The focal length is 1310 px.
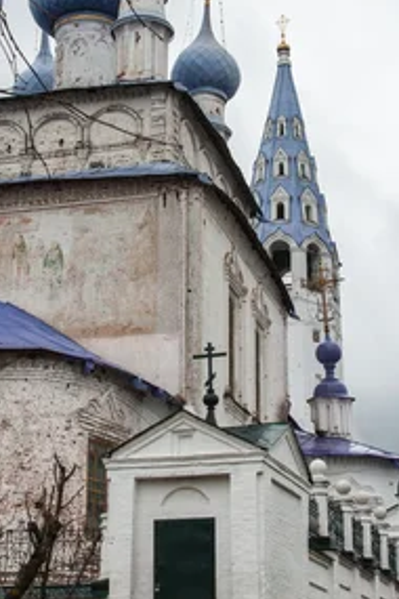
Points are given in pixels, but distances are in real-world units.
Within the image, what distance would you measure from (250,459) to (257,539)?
0.86 meters

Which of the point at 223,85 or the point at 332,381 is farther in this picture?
the point at 332,381

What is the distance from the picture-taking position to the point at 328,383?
140 feet

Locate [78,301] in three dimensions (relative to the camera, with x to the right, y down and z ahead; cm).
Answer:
(-184, 3, 2004)

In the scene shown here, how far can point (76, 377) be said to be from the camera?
57.1ft

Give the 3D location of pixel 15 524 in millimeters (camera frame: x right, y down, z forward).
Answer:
(-2244, 2737, 16232)

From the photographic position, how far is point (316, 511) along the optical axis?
17.7m

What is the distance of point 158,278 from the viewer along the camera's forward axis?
19765mm

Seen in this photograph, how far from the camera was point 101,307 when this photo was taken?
1989cm

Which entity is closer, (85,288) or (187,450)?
(187,450)

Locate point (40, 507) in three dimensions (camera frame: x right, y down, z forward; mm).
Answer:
(-391, 512, 3277)

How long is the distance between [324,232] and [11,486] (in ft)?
114

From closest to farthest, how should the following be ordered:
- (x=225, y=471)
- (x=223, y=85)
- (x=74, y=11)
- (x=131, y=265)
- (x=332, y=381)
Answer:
(x=225, y=471), (x=131, y=265), (x=74, y=11), (x=223, y=85), (x=332, y=381)

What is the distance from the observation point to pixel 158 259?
19858 mm

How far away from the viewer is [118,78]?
74.2 feet

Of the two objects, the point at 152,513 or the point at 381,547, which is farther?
the point at 381,547

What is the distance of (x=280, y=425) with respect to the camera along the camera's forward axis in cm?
1584

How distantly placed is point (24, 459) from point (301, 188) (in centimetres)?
3479

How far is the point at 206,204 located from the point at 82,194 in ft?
6.39

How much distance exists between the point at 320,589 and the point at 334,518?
2.02m

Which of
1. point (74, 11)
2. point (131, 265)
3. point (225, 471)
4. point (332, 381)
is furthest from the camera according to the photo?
point (332, 381)

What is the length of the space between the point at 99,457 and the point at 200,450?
10.0ft

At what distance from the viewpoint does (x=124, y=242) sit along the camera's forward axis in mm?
20110
